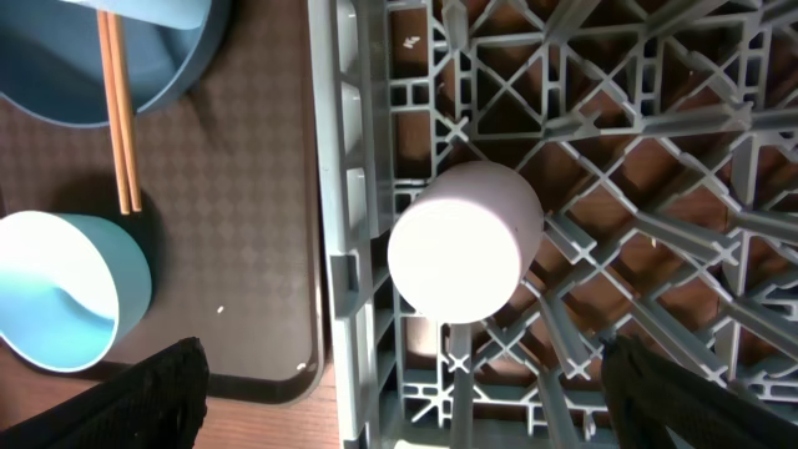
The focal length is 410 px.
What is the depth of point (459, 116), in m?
0.245
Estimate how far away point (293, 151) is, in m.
0.282
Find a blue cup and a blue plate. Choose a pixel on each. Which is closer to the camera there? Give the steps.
Blue cup: at (76, 281), depth ≈ 33.5 cm
Blue plate: at (51, 61), depth ≈ 29.1 cm
Compare the depths: 29.1 < 33.5
Closer to the camera: blue plate
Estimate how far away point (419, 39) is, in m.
0.251
